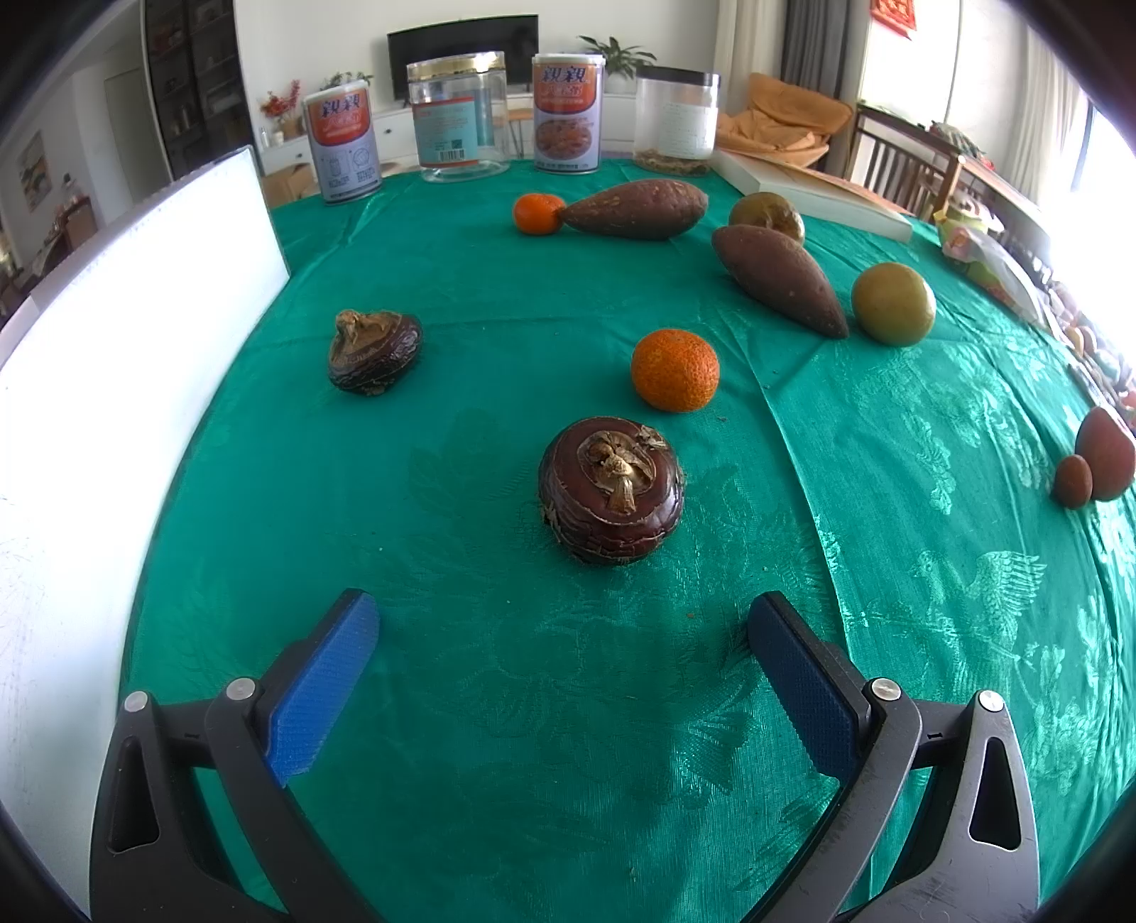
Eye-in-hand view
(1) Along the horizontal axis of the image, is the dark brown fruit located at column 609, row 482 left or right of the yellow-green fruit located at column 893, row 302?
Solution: Left
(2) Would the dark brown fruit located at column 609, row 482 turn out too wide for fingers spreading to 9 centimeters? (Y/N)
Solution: N
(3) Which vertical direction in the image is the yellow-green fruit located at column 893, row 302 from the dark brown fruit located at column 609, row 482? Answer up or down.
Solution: Up
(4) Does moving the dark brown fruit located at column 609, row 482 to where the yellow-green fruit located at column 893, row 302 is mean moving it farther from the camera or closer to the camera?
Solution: Farther
